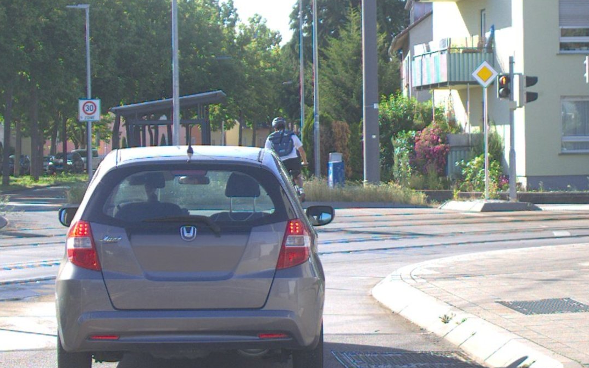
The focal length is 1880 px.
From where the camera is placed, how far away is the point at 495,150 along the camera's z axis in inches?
2149

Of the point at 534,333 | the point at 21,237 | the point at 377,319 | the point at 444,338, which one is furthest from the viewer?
the point at 21,237

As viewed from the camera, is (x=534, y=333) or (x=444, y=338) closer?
(x=534, y=333)

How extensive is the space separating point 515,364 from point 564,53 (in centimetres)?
3967

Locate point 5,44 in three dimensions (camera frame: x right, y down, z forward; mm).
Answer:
(-10576, -5066, 68539)

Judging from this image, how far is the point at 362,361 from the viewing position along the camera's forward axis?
44.4 feet

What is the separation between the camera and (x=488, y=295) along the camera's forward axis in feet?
56.4

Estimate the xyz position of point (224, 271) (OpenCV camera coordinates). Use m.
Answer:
(-0.40, 0.50, 10.90)

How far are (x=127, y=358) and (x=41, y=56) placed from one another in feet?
201

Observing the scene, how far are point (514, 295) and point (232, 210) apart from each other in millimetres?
6640

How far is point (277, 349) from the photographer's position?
11.1m

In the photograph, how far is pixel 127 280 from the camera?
434 inches

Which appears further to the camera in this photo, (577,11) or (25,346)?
(577,11)

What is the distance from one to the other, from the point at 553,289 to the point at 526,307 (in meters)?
1.44

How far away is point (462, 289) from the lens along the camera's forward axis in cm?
1798

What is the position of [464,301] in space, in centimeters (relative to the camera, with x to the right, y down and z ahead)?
(151, 104, 1687)

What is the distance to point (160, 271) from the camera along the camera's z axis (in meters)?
10.8

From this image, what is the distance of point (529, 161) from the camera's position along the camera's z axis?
53415 mm

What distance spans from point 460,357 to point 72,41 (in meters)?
65.9

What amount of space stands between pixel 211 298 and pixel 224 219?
1.55 ft

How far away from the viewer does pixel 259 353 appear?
1102 centimetres

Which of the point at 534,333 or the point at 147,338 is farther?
the point at 534,333

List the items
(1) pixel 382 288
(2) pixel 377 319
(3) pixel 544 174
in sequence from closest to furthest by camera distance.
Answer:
(2) pixel 377 319 < (1) pixel 382 288 < (3) pixel 544 174
